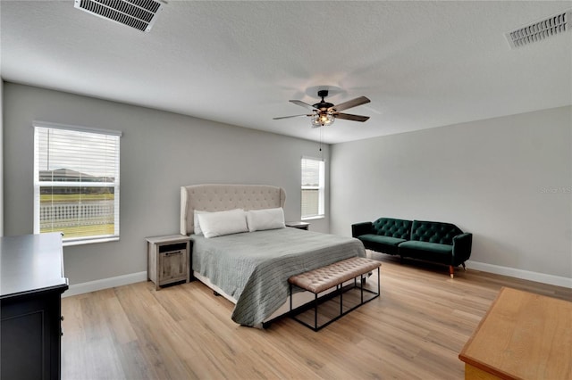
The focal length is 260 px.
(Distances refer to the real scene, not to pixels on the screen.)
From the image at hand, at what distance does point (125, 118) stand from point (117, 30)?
203cm

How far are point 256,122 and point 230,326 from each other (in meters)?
3.37

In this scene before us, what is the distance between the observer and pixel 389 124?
15.7 feet

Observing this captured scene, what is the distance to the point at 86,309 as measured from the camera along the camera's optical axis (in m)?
2.99

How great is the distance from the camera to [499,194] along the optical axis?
4.36m

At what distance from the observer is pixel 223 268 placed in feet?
10.3

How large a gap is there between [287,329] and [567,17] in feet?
11.1

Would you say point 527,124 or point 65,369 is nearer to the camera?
point 65,369

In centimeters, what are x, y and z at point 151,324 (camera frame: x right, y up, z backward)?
(-140, -140, -269)

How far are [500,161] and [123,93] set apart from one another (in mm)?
5817

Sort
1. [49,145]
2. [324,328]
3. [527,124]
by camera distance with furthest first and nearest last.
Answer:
[527,124]
[49,145]
[324,328]

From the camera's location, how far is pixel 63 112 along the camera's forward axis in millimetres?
3295

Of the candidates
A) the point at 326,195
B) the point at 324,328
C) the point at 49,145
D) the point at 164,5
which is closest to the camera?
the point at 164,5

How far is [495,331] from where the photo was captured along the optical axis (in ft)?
4.06

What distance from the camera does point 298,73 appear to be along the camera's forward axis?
106 inches

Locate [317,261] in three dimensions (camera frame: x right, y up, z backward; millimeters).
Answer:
(389, -882, -3178)

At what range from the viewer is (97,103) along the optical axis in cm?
353

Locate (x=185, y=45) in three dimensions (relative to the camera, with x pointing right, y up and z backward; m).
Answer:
(-0.85, 1.23, -2.20)

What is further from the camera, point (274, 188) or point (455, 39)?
point (274, 188)

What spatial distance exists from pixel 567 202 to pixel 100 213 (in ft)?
22.0

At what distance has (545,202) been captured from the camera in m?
3.96

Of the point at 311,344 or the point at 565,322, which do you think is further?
the point at 311,344

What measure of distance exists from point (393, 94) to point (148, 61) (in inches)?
109
